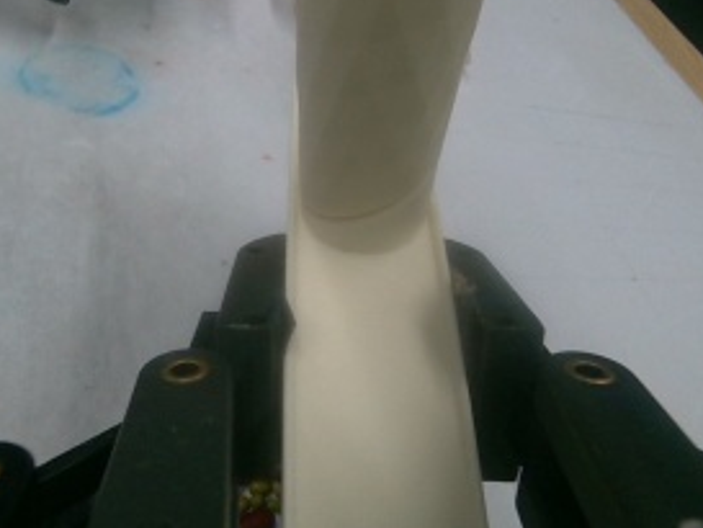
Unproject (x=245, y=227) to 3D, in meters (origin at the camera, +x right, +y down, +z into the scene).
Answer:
(-0.040, -0.013, 0.206)

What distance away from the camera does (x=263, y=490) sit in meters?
0.142

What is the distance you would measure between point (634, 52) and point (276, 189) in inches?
12.95

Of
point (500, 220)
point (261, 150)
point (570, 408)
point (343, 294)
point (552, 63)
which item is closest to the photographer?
point (570, 408)

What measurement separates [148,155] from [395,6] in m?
0.168

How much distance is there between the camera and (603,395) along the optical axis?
7.0 cm

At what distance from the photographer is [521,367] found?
80 millimetres

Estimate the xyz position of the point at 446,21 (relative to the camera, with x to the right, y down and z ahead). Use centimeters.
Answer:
(1.2, -3.1, 7.2)

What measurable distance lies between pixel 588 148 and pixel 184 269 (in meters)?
0.237

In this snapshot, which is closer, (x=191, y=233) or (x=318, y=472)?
(x=318, y=472)

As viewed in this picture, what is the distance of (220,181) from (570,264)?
15.4cm

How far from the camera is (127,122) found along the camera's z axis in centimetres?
22.1

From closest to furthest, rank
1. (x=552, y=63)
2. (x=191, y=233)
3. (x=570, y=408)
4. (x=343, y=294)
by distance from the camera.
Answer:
1. (x=570, y=408)
2. (x=343, y=294)
3. (x=191, y=233)
4. (x=552, y=63)

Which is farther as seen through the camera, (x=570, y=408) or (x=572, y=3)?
(x=572, y=3)

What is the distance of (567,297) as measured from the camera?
0.778ft

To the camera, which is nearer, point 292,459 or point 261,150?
point 292,459

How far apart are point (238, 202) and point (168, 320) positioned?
5.9 centimetres

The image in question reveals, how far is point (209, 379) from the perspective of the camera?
70mm

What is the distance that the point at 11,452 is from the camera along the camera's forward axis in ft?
0.194

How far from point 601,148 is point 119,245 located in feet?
0.865

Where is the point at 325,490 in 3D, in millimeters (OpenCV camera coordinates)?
(-3, 30, 73)

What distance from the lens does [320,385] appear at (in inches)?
3.23

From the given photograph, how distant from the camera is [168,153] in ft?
0.713
